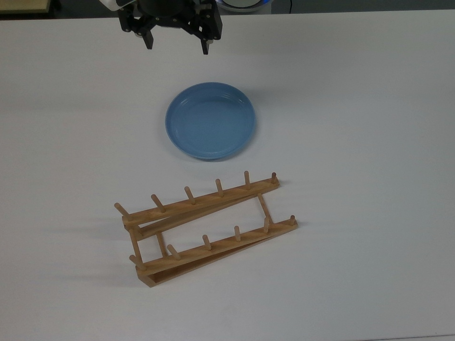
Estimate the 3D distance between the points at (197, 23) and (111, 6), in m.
0.162
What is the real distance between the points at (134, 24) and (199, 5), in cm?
11.6
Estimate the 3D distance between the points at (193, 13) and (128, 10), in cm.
9.7
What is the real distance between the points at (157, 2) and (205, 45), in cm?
13.9
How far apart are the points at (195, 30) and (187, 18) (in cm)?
2.3
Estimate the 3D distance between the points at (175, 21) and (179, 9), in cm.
3.6
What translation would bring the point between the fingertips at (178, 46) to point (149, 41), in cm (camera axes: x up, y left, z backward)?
0.3, 4.3, 1.8
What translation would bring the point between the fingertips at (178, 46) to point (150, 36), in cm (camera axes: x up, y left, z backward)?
1.1, 4.2, 1.7
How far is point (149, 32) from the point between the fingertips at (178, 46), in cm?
5.0
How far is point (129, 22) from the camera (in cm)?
63.6
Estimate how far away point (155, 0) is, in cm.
55.3
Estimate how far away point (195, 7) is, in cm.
61.3
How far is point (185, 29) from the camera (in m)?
0.635
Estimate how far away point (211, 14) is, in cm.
60.9
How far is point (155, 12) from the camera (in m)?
0.573
